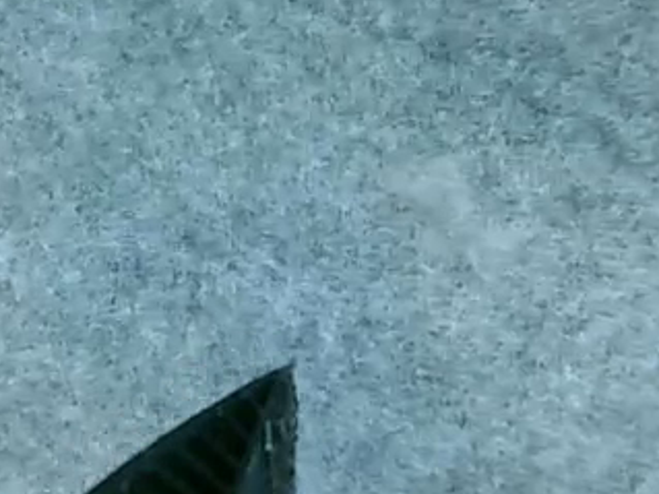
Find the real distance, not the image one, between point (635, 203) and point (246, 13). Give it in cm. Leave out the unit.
7.0
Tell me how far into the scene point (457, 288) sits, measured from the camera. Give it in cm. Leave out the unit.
15.6
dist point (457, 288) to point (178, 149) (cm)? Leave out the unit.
5.3
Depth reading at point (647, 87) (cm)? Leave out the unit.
14.7
